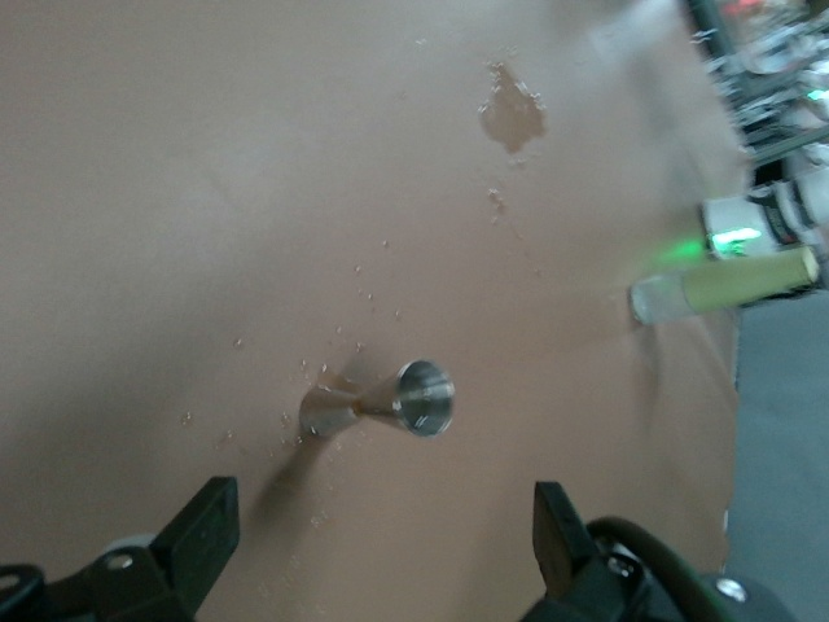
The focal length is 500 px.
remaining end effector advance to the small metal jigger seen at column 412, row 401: 15.4 centimetres
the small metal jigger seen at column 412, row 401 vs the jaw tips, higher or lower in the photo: higher
